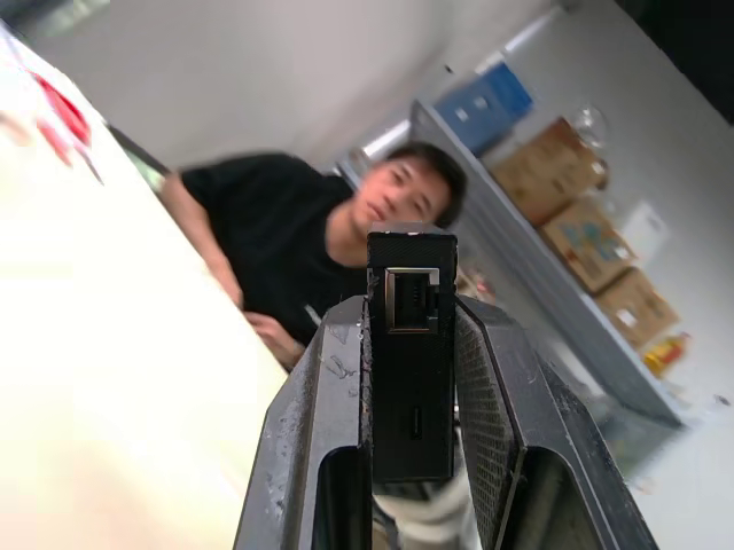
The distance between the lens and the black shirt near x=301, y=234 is 915 mm.
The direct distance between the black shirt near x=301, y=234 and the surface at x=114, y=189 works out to 427 mm.
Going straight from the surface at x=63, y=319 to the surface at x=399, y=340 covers 271 mm.
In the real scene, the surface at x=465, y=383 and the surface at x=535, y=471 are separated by 29 mm, point to point.
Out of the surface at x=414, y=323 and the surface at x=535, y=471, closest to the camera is the surface at x=535, y=471.
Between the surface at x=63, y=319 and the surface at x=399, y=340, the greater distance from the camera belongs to the surface at x=63, y=319.
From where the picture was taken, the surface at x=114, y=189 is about 520 mm away.
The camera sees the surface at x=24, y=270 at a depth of 279 mm.
